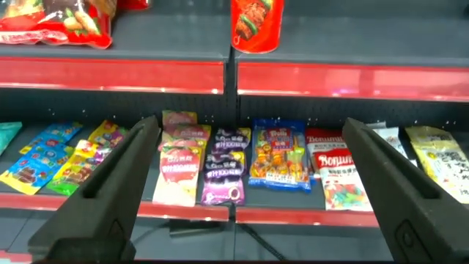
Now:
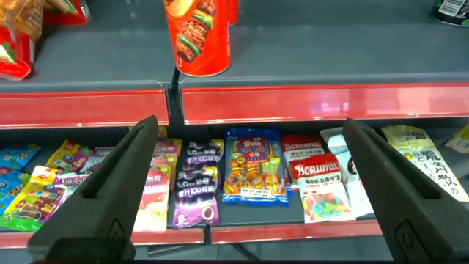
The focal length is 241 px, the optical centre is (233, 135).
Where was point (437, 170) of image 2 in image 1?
[461, 171]
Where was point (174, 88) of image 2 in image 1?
[230, 62]
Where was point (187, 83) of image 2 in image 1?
[243, 59]
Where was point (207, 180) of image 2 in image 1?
[234, 163]
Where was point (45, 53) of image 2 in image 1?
[117, 30]
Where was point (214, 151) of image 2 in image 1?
[241, 138]
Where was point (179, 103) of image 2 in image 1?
[234, 76]
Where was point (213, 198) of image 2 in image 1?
[240, 180]
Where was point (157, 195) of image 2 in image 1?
[188, 173]
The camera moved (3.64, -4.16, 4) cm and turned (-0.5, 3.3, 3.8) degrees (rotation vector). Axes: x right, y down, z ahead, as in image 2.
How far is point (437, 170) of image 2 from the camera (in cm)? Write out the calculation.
Match in image 1: (461, 171)
Lens distortion: small
With the camera's turn undone = (461, 171) rotated by (0.5, -3.3, -3.8) degrees = (438, 153)
Parallax in y = 153 - 170 = -17 px
Pixels from centre = 153 - 135 = 18 px
Depth = (focal length · move down - pixels from centre · move ahead) / parallax = (241 · (-4.16) - 18 · 4) / (-17) = (-1002.56 - 72) / (-17) = -1074.56 / (-17) = 63.2 cm
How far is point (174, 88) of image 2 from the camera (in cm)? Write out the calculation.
Match in image 1: (230, 62)
Lens distortion: small
With the camera's turn undone = (230, 62) rotated by (0.5, -3.3, -3.8) degrees = (211, 60)
Parallax in x = 211 - 174 = 37 px
Pixels from centre = 211 - 233 = -22 px
Depth = (focal length · move right - pixels from centre · move ahead) / parallax = (241 · 3.64 - (-22) · 4) / 37 = (877.24 - (-88)) / 37 = 965.24 / 37 = 26.1 cm
